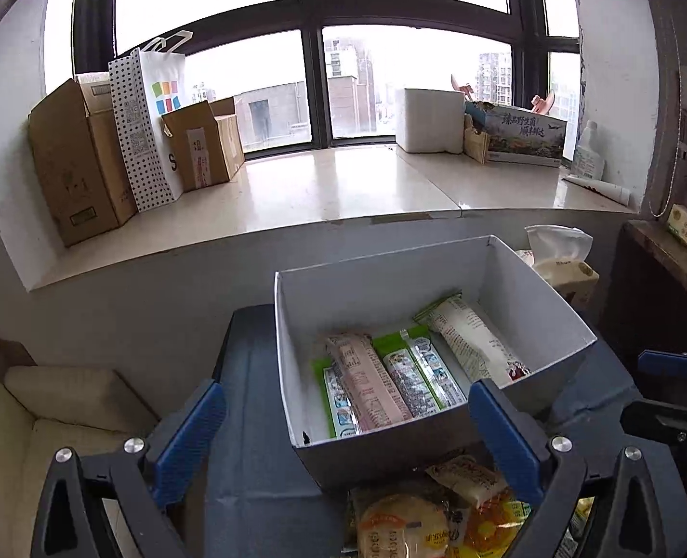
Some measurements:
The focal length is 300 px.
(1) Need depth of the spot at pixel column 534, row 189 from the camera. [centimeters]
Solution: around 49.4 cm
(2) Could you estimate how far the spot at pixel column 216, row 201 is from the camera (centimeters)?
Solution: around 53.5 cm
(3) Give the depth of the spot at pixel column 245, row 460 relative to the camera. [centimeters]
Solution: around 26.1 cm
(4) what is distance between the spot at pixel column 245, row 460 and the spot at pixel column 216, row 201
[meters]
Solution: around 0.464 m
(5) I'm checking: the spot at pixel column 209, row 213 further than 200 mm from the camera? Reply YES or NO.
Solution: YES
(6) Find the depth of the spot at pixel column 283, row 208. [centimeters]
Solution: around 46.1 cm
